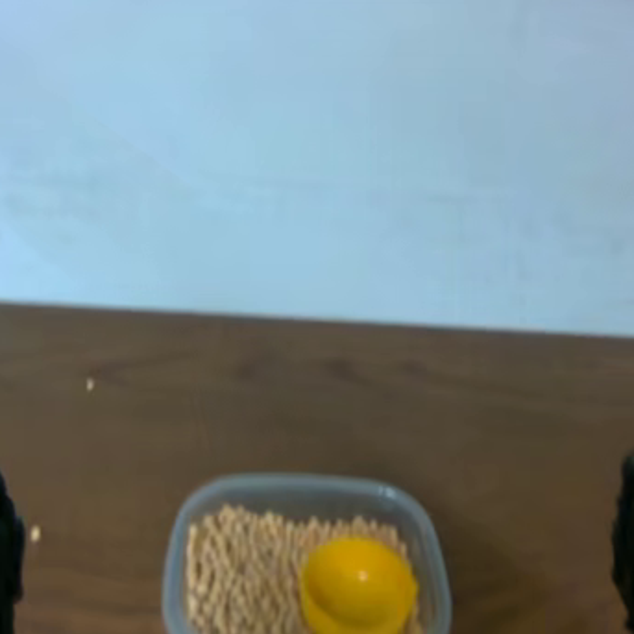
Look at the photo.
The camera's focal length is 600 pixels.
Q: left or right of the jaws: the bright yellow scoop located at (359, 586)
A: right
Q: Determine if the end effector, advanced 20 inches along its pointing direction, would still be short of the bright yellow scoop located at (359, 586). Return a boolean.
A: false
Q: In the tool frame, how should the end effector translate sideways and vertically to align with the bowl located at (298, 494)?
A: left by 4 millimeters and down by 198 millimeters
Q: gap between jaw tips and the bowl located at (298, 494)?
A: 307 millimeters
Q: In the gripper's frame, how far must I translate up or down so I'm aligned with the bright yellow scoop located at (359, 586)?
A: down by 221 millimeters
